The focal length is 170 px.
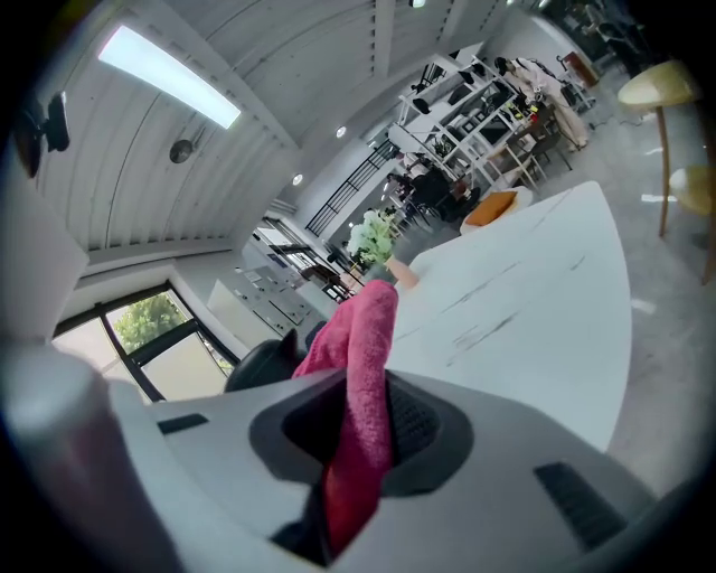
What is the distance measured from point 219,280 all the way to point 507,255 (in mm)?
2020

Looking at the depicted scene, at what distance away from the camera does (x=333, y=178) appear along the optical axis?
4.357 meters

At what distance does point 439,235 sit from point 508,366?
295.3cm

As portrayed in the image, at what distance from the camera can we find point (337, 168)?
4.280 m

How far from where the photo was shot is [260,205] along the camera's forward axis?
230.2 centimetres

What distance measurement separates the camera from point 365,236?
565 millimetres

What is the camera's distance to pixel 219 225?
6.797ft

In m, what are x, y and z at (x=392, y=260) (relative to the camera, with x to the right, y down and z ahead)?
(0.092, -0.077, 0.555)

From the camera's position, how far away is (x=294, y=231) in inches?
183.97

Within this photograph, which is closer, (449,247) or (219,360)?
(449,247)

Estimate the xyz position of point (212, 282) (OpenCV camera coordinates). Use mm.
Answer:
(-1933, -9, 1708)

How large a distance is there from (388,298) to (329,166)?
5431 millimetres

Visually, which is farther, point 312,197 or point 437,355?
point 312,197

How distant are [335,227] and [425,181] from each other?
10.354ft

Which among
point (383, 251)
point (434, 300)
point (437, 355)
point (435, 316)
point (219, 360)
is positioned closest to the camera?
point (437, 355)

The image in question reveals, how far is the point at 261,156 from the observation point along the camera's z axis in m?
1.784

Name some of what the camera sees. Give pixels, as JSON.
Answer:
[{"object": "cloth", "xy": [359, 392]}, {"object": "kettle", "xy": [258, 364]}]

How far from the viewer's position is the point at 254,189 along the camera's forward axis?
2.187 metres
